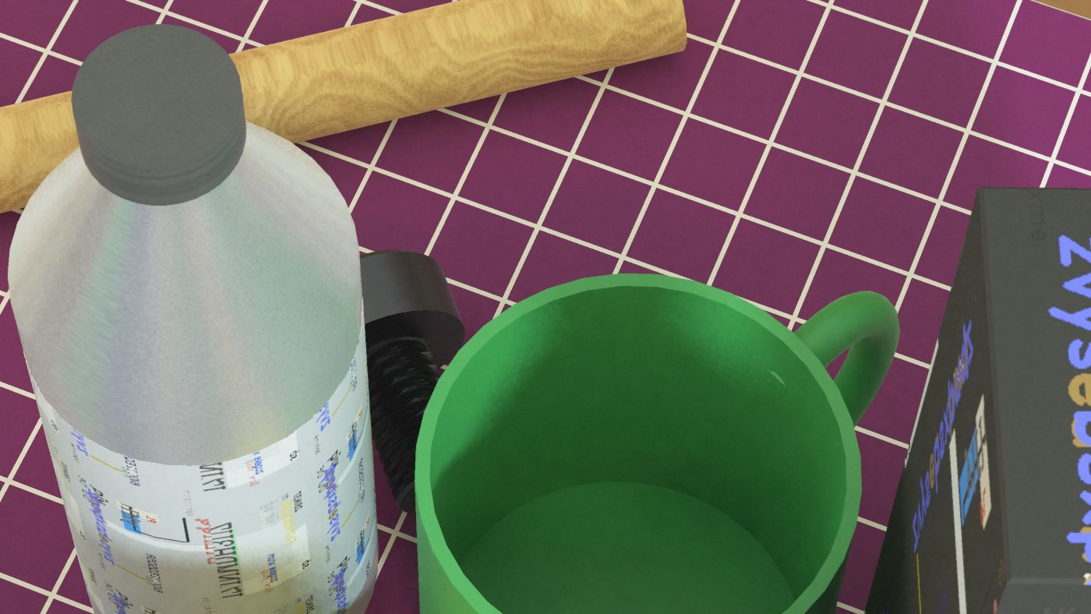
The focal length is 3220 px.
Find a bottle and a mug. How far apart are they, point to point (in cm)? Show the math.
Bottle: pixel (198, 346), depth ≈ 59.7 cm
Mug: pixel (647, 453), depth ≈ 73.6 cm
Offset across the image ≈ 9.1 cm
Depth offset = 73.6 − 59.7 = 13.9 cm
Total distance = √(offset across the image² + depth offset²) = √(9.1² + 13.9²) = 16.6 cm
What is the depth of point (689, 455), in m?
0.731
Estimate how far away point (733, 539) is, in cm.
74.4
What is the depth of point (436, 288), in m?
0.742
